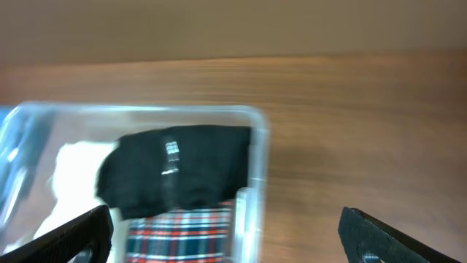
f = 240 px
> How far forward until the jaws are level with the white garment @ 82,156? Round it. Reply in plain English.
I'd say 0.24 m.
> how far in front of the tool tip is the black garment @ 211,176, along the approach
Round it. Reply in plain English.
Still 0.16 m.
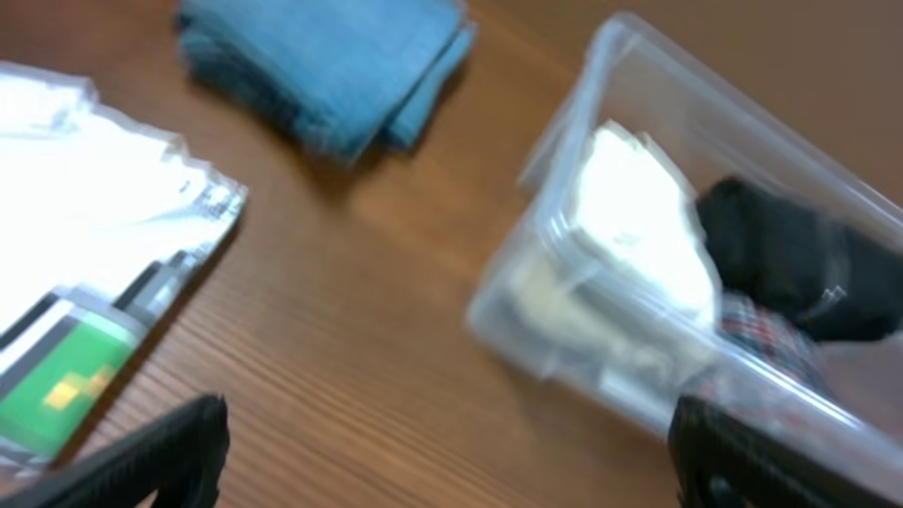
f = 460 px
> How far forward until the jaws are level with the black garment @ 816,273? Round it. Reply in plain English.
I'd say 0.25 m.
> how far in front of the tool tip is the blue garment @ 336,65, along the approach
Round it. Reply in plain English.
Still 0.30 m.
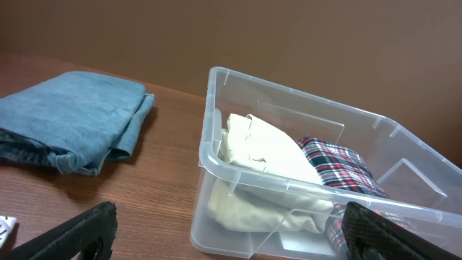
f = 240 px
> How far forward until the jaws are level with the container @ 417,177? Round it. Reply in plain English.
I'd say 0.23 m.
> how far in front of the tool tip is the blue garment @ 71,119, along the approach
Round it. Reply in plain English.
Still 0.21 m.
